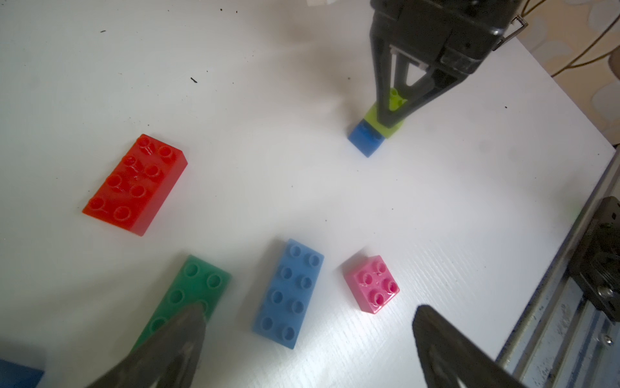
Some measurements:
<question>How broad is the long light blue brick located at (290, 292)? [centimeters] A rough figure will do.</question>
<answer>3 cm</answer>
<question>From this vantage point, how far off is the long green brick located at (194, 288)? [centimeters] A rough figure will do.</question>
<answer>Looks like 14 cm.</answer>
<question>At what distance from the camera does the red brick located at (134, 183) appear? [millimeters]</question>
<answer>Its depth is about 152 mm.</answer>
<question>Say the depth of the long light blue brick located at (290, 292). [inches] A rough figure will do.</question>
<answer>Maybe 6 in.</answer>
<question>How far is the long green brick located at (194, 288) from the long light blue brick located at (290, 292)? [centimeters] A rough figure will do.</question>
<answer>Around 6 cm.</answer>
